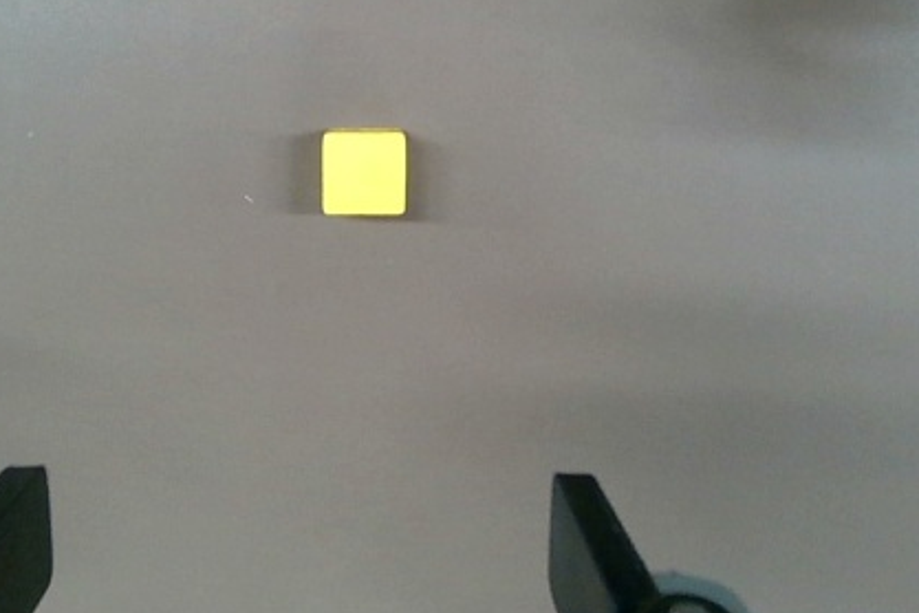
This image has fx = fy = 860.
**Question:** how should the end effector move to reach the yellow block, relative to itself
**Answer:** 13 millimetres to the right, 34 millimetres up and 355 millimetres forward

